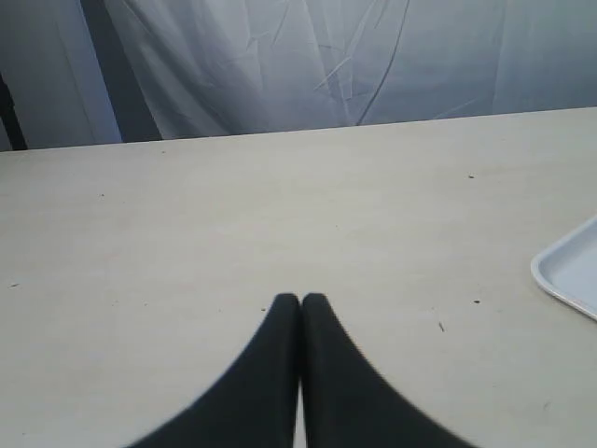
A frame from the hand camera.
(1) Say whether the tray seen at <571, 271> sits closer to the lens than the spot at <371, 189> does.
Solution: yes
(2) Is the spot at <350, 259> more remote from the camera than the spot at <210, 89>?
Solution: no
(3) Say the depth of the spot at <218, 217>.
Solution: 50.0 cm
